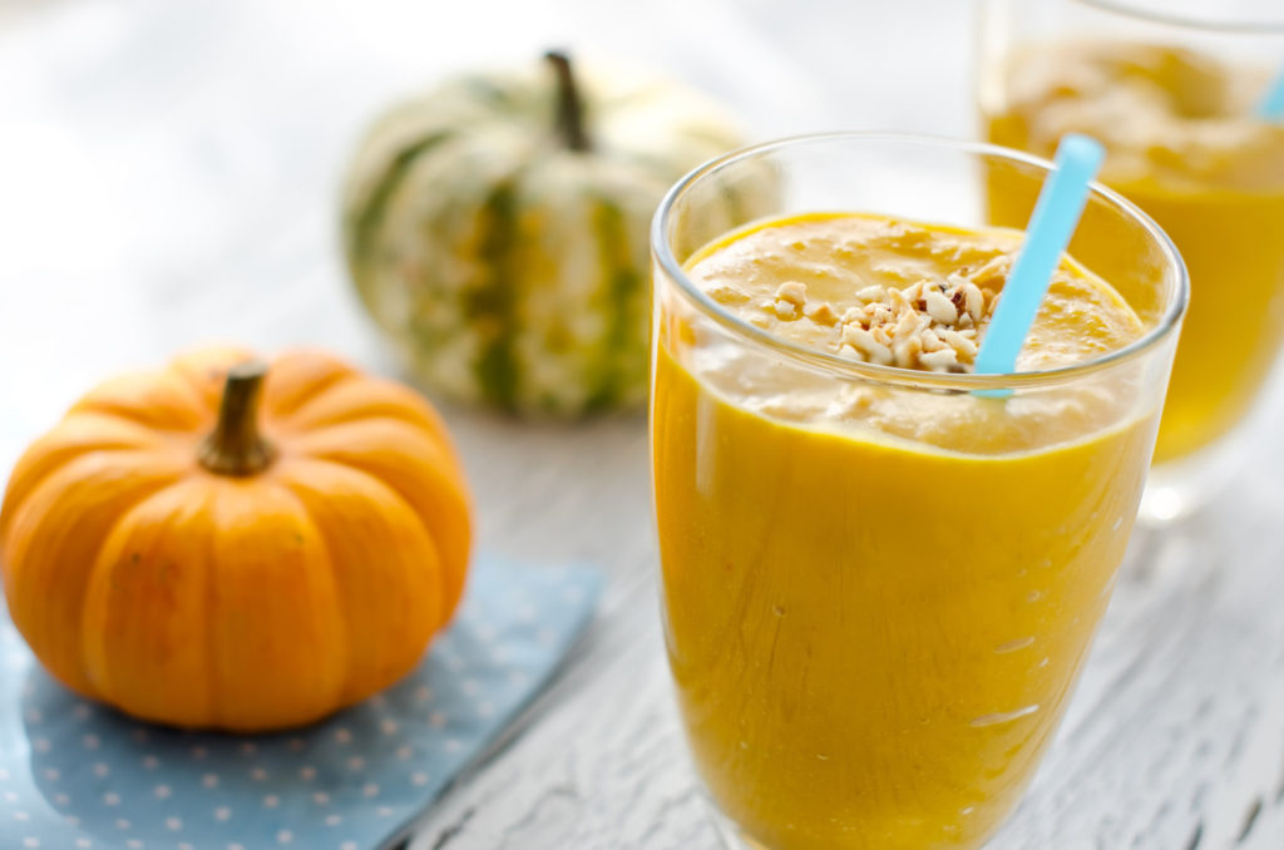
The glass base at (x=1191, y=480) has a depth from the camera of 485 mm.
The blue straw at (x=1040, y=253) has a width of 6 mm.
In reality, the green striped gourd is 88 mm wide.
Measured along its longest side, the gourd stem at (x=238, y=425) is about 22 mm.
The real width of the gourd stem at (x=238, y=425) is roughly 12 mm.
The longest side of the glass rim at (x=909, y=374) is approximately 82 mm.
